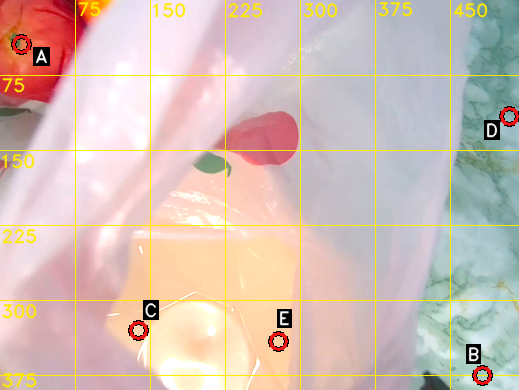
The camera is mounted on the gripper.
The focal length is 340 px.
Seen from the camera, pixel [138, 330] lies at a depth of 24.0 centimeters.
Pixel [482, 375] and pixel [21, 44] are 34.5 centimeters apart.
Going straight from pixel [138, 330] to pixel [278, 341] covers 9.7 centimeters.
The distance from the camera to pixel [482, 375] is 21.4 centimeters.
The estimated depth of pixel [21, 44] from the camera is 20.8 centimeters.
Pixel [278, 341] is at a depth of 23.1 centimeters.
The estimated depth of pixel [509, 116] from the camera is 22.5 centimeters.
